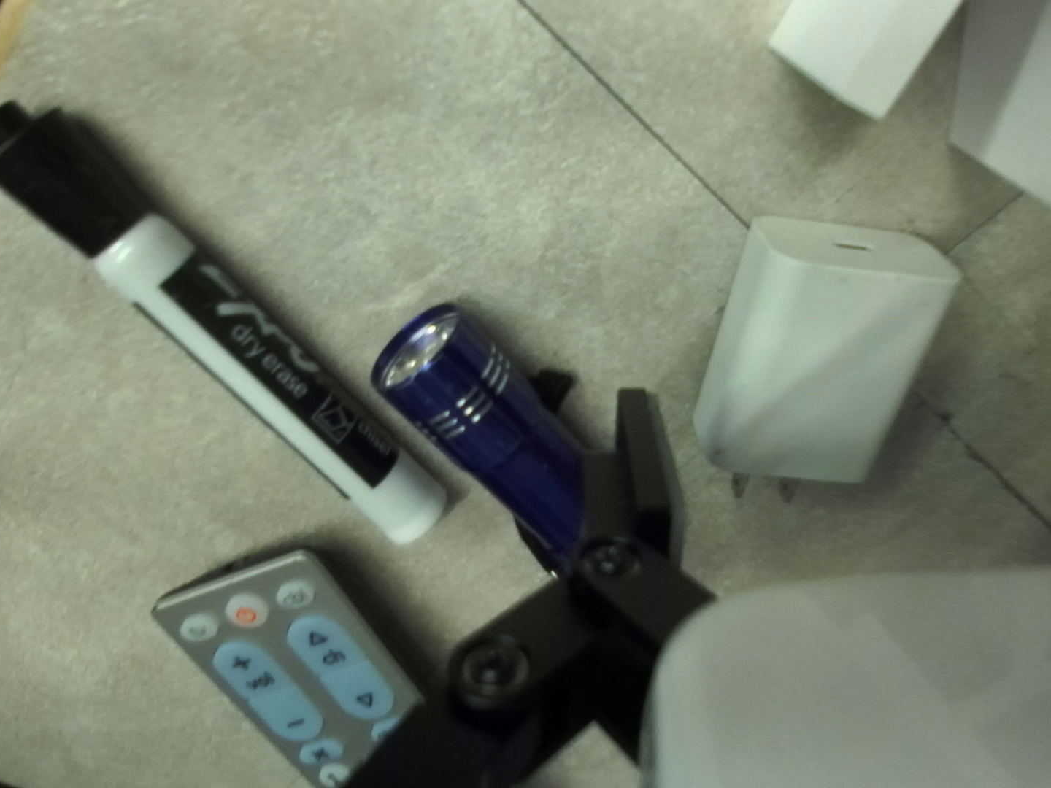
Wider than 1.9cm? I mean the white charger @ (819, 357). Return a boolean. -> True
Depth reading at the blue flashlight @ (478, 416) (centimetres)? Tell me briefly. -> Approximately 16.4cm.
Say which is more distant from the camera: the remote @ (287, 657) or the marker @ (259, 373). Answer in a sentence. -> I'd go with the remote.
